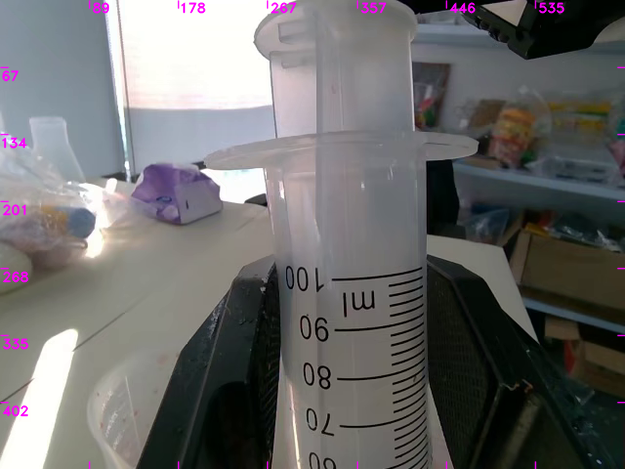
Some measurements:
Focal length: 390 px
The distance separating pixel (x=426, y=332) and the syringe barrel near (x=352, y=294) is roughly 0.021 metres.
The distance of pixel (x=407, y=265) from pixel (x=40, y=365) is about 0.334 metres.
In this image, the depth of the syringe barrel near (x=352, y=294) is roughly 0.078 metres.
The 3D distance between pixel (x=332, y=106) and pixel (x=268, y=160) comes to 0.018 metres.
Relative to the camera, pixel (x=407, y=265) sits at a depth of 0.081 metres.
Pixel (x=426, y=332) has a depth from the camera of 0.085 metres.
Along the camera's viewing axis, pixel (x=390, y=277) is 0.079 metres out.
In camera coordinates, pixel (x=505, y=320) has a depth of 0.067 metres.
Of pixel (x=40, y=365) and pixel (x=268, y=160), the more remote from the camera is pixel (x=40, y=365).
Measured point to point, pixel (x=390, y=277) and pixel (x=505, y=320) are 0.022 metres apart.
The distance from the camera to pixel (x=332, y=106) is 0.080 metres.
